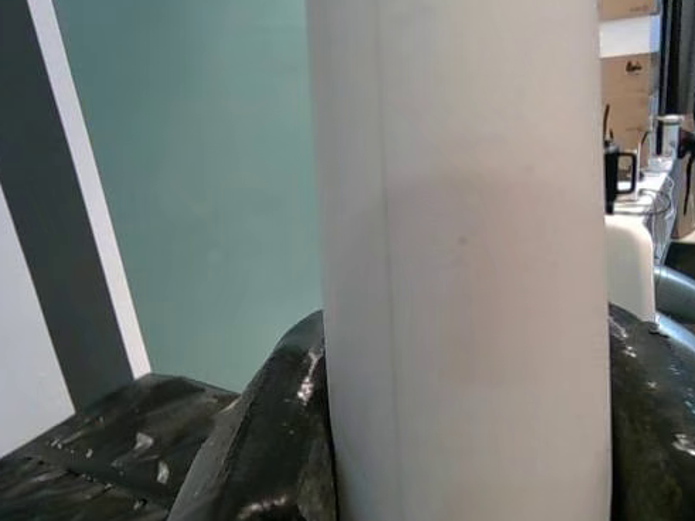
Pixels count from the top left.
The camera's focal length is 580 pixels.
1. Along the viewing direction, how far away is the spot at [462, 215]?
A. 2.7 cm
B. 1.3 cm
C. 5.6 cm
C
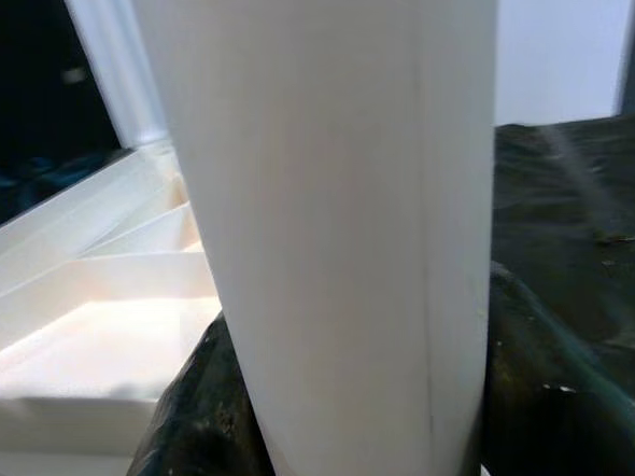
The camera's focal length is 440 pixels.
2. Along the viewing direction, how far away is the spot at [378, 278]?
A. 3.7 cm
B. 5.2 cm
B
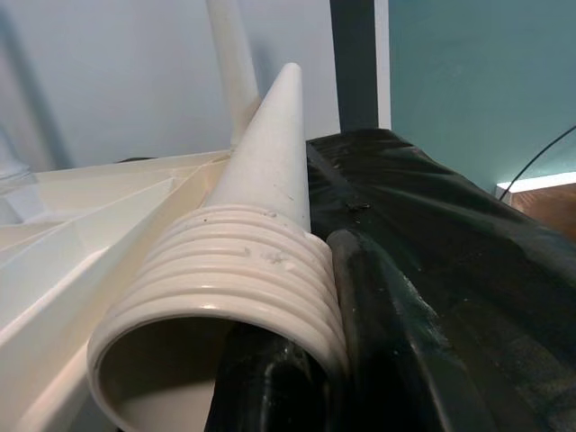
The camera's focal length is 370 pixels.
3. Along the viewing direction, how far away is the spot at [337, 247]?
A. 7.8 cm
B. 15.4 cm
A
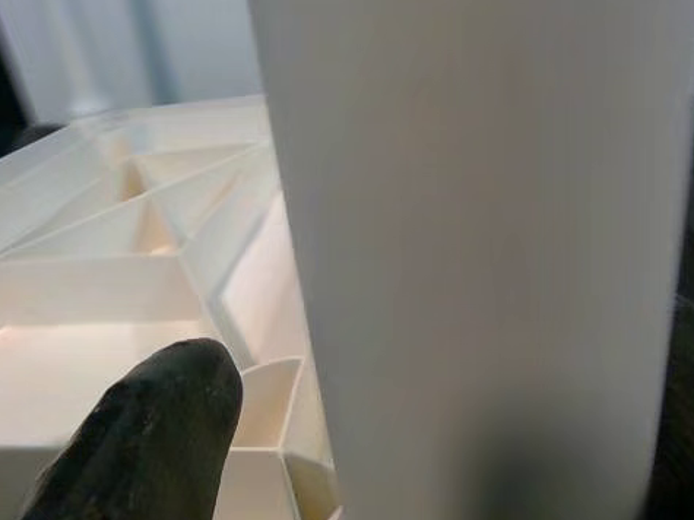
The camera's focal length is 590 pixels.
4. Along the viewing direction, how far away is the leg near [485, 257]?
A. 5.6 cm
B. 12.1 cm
A
